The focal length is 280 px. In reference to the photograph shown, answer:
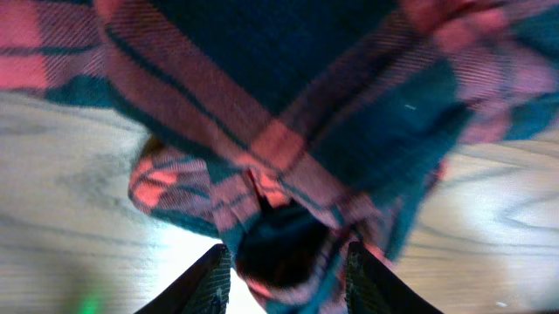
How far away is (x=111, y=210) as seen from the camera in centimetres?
16.3

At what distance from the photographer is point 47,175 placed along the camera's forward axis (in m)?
0.15

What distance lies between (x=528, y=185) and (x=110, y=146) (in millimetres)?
292

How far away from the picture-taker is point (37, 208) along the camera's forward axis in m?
0.15

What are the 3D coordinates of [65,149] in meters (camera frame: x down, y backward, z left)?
(-0.004, -0.141, 0.109)

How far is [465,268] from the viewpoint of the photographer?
0.854ft

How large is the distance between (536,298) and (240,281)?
1.110 ft

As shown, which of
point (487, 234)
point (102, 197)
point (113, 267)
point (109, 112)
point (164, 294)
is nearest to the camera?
point (164, 294)

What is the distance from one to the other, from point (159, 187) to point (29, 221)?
0.08m

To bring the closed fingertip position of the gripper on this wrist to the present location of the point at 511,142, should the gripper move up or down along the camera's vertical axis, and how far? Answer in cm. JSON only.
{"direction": "up", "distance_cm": 4.4}

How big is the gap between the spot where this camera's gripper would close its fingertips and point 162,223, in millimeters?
107

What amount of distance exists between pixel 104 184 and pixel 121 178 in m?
0.01

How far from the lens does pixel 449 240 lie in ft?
0.77

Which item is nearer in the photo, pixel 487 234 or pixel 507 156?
pixel 507 156

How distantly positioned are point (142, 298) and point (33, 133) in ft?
0.44

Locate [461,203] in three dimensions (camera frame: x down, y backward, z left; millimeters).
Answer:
(35, -215, -138)

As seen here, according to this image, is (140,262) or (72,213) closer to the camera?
(72,213)

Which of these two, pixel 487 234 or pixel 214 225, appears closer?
pixel 214 225

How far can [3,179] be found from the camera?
0.470 feet

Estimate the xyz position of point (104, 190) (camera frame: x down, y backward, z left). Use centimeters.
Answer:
(1.8, -15.6, 9.8)

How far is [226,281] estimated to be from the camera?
91mm

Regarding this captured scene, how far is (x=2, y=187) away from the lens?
14.5 centimetres

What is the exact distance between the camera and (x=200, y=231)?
0.17 metres

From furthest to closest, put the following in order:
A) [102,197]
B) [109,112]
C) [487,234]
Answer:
[487,234], [102,197], [109,112]

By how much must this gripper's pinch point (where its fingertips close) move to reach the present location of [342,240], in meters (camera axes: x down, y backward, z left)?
(0.012, -0.062, -0.035)

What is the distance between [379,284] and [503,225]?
0.794 ft

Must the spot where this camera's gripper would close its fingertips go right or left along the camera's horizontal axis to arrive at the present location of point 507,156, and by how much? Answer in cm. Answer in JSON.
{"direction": "right", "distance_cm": 16.2}
